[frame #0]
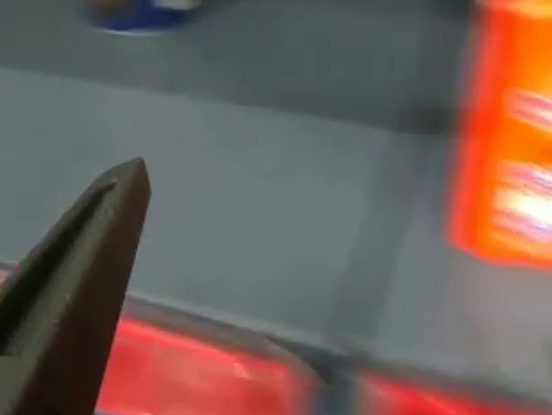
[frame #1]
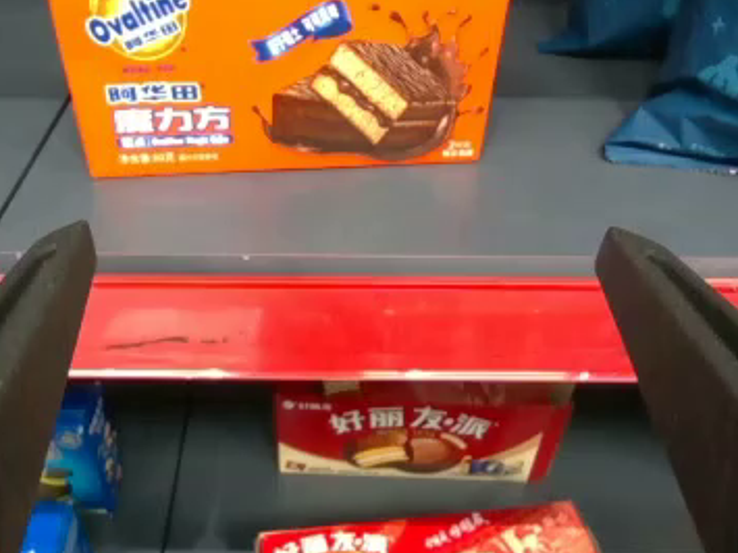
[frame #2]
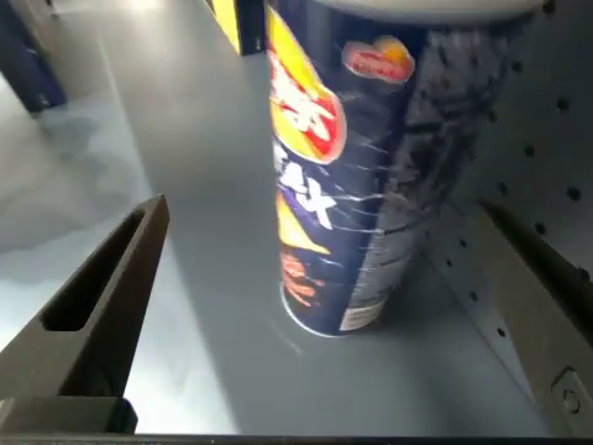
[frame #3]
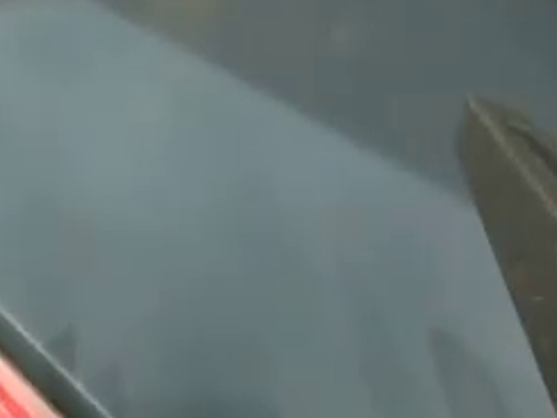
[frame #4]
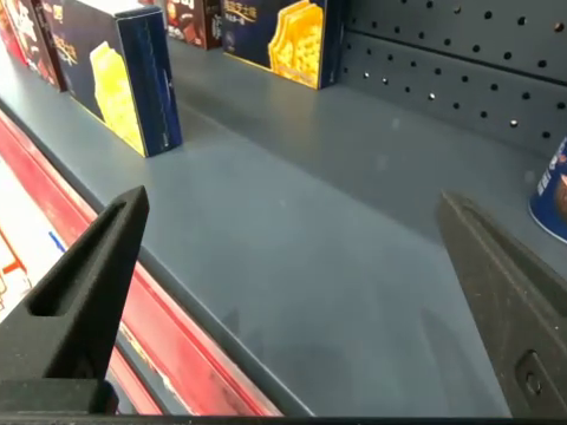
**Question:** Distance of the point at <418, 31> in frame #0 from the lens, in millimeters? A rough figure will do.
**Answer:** 362

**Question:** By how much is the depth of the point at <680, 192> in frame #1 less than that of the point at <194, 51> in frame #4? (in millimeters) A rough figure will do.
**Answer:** 203

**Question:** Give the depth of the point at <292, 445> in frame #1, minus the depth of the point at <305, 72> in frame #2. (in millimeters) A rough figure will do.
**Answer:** 473

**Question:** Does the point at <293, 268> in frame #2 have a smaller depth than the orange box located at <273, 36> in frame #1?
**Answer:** Yes

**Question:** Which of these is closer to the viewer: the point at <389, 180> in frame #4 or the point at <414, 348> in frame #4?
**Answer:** point at <414, 348> in frame #4

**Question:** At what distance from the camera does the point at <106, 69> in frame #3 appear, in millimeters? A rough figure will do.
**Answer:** 294

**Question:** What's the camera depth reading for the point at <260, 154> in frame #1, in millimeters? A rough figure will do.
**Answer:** 295

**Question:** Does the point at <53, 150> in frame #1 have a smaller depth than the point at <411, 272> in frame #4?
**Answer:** No

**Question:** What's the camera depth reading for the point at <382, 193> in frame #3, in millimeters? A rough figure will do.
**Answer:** 270

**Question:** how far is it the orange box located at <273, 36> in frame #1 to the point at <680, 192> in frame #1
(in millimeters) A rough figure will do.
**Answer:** 183

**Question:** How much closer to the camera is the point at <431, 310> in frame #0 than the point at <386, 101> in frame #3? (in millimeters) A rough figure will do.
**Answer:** 93

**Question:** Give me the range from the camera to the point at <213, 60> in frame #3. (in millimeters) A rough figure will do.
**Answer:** 306

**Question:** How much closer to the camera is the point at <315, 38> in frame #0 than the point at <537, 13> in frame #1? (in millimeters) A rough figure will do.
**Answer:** 90

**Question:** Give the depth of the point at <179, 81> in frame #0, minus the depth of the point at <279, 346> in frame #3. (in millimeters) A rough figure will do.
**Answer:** 121

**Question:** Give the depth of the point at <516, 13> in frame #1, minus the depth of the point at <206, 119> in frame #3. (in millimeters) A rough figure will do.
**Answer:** 178

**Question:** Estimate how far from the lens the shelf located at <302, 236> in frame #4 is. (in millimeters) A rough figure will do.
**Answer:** 257

